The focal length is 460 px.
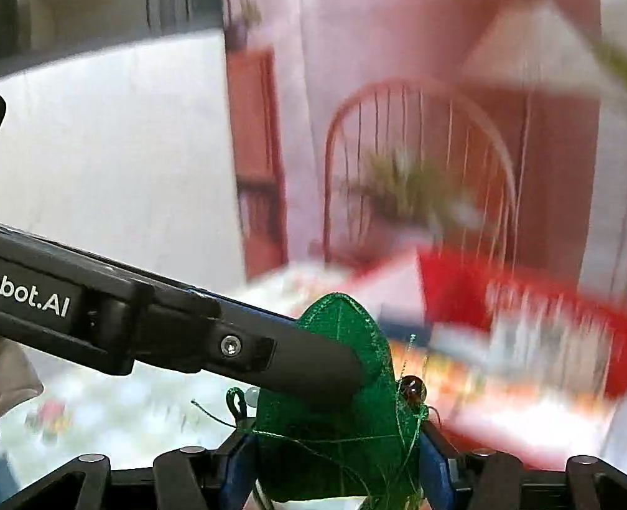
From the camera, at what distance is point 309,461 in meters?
0.133

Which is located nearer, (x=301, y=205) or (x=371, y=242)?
(x=371, y=242)

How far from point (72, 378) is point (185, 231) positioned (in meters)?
0.815

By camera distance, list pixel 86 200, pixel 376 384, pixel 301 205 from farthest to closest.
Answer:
pixel 86 200
pixel 301 205
pixel 376 384

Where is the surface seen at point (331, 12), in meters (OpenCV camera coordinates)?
(0.028, -0.466, 0.803)

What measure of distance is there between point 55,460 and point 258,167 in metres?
0.833

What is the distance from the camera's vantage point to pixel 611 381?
15.00 inches

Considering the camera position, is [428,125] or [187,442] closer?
[187,442]

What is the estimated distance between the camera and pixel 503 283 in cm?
44.6

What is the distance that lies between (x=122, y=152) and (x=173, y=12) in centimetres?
48.1

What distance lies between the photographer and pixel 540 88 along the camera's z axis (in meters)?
0.565

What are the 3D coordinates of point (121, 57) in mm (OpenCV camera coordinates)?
(-526, -557, 1122)

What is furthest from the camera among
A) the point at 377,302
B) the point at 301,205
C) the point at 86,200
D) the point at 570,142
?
the point at 86,200

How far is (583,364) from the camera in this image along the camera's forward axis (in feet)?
1.309

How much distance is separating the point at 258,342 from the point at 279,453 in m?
0.037

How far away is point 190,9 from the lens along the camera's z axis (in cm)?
127.4

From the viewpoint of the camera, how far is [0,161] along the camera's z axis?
106.0 cm

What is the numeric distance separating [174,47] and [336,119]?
60.5cm

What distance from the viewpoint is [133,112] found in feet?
3.849

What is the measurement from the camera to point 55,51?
1128 mm

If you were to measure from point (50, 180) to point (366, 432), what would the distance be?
1279 millimetres

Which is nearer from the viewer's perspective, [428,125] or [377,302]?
[377,302]

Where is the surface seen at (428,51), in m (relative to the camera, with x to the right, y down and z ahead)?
(0.178, -0.333, 0.684)
